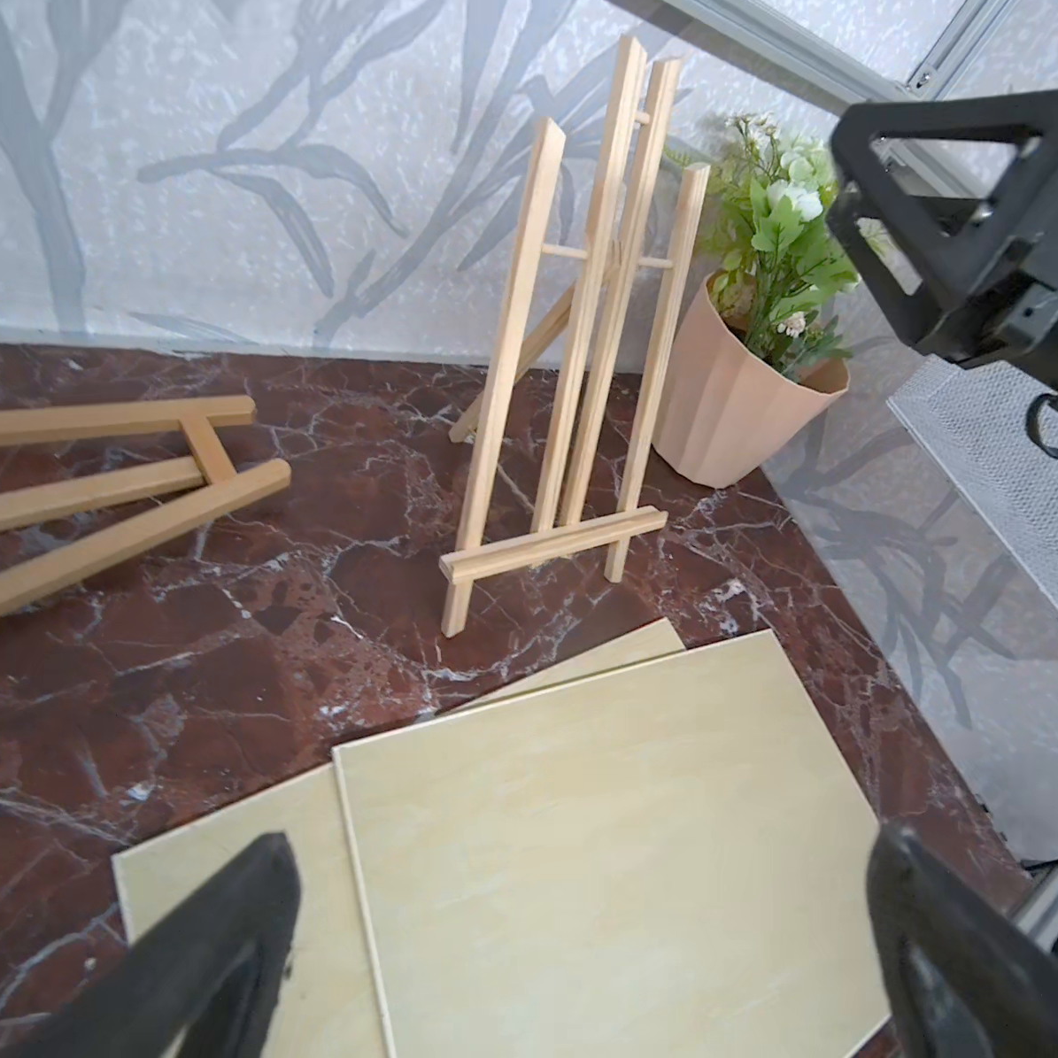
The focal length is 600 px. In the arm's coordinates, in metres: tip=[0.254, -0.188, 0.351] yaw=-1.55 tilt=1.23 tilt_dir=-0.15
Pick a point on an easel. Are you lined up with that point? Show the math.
Easel: at (561, 536)
Going straight down, the gripper lands at: (316, 1022)
Gap right in the picture: about 0.102 m
Gap up in the picture: about 0.295 m
Picture right, in the arm's axes = (cos(yaw), sin(yaw)) = (cos(-1.55), sin(-1.55)) = (0.021, -1.000)
Picture up, in the arm's axes = (-sin(yaw), cos(yaw)) = (1.000, 0.021)
Move = gap right * picture right + gap up * picture up = 0.102 * (0.021, -1.000) + 0.295 * (1.000, 0.021) = (0.297, -0.096) m
New position = tip + move = (0.254, -0.188) + (0.297, -0.096) = (0.551, -0.284) m
Length of the move = sqrt(0.297^2 + (-0.096)^2) = 0.312 m
Lined up (within 0.02 m)? 0.312 >= 0.02, so no
